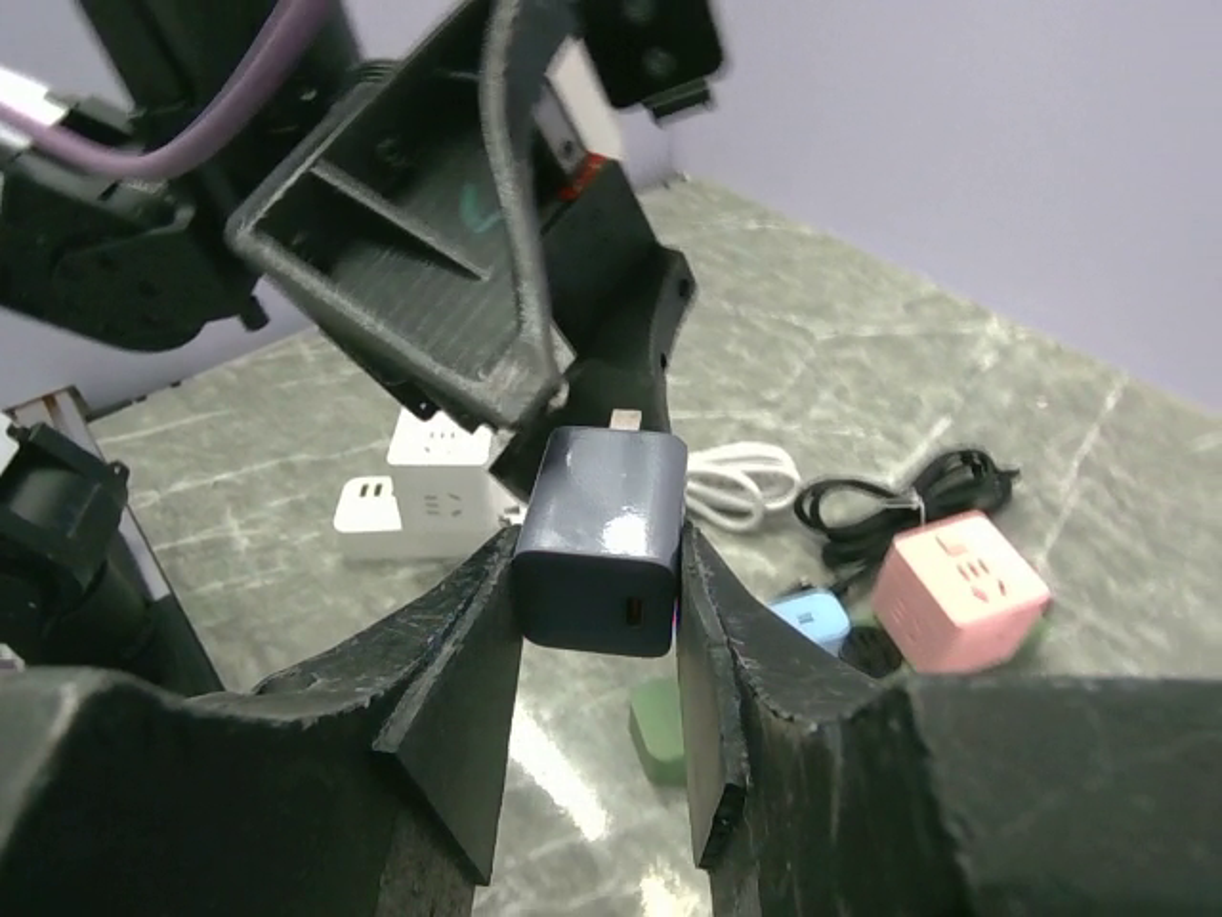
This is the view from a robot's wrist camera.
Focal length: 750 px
Estimate the plug's real width, not how big it looks in the image. Give it in cm. No need to be exact. Digits only.
Answer: 3
How long is the plug please? Give it in cm. No need to be exact. Digits only.
Answer: 4
